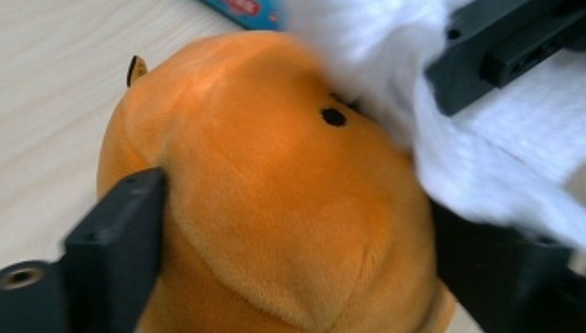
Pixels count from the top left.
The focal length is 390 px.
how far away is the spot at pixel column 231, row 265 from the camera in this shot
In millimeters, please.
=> 75
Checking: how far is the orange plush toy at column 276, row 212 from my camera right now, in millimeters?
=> 77
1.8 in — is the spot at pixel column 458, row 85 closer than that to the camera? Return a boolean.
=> False
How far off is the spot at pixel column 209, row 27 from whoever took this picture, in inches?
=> 12.2
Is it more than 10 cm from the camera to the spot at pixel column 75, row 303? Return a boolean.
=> False
